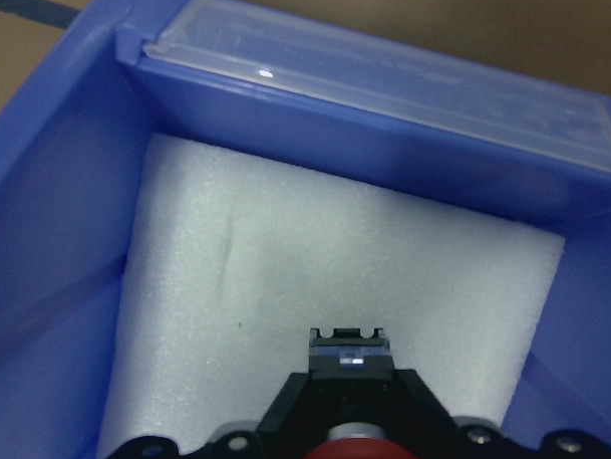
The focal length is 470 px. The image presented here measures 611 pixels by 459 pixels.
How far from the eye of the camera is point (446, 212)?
0.19 m

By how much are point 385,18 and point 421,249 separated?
0.10m

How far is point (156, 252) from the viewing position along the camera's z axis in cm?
18.9

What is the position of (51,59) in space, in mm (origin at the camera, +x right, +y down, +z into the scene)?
(-70, -47, 129)

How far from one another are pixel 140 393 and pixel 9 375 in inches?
2.87

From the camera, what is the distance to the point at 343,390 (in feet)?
0.44

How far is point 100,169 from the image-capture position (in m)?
0.15

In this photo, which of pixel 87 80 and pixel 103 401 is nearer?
pixel 87 80

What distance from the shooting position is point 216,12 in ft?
0.51

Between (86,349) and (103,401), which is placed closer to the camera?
(86,349)

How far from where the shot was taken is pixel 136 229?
188 millimetres

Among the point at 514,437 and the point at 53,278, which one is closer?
the point at 53,278

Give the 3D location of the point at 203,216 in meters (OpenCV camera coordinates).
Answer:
(-0.041, -0.005, 0.187)

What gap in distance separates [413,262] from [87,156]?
126 millimetres

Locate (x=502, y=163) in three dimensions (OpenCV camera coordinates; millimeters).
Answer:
(65, -22, 153)

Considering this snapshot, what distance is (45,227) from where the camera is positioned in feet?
0.43

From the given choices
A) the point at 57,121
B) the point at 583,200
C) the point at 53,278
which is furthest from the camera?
the point at 583,200

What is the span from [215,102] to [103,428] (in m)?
0.15

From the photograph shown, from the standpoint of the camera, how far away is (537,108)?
0.507 feet

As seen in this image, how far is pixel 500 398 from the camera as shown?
19.9 centimetres

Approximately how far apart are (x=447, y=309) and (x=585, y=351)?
0.166 ft

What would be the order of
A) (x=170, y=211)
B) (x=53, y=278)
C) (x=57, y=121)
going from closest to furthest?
(x=57, y=121) → (x=53, y=278) → (x=170, y=211)

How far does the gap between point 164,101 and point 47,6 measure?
9.1cm
